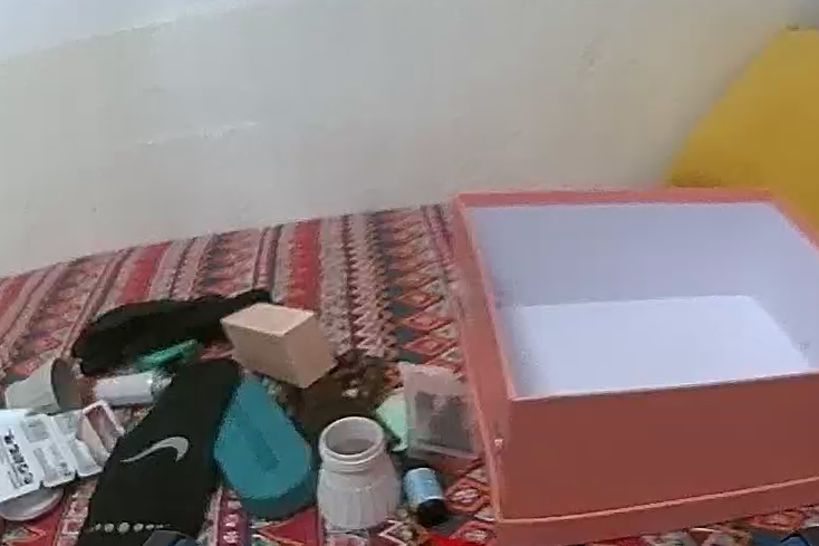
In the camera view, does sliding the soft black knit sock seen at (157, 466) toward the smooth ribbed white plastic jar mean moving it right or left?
right
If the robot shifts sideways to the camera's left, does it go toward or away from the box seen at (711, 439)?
away from
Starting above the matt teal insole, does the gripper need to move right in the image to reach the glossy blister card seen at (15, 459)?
no
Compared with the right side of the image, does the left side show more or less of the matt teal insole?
more
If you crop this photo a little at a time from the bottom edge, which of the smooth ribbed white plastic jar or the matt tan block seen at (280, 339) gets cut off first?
the smooth ribbed white plastic jar
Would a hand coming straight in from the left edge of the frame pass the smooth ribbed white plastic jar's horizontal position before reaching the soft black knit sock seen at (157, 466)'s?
no
